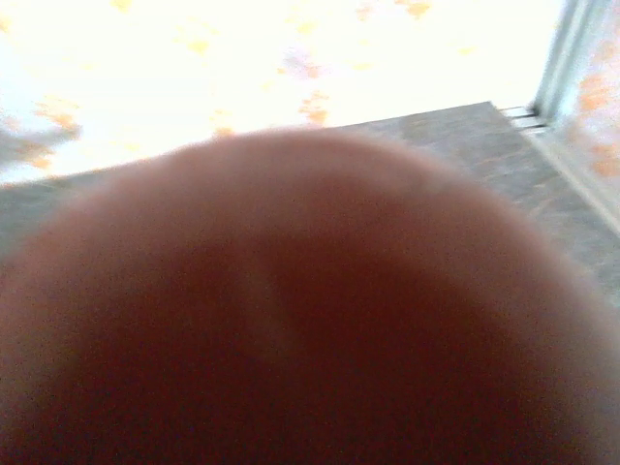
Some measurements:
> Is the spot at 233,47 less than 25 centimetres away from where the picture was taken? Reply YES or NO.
NO
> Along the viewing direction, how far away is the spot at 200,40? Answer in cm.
roughly 47.6 centimetres
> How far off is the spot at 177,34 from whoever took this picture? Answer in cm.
roughly 46.9 centimetres
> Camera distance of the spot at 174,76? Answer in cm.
roughly 50.4 centimetres
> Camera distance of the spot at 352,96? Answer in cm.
roughly 55.4 centimetres
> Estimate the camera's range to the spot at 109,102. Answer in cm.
roughly 51.8 centimetres
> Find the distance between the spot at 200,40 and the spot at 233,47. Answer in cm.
roughly 4.3 centimetres
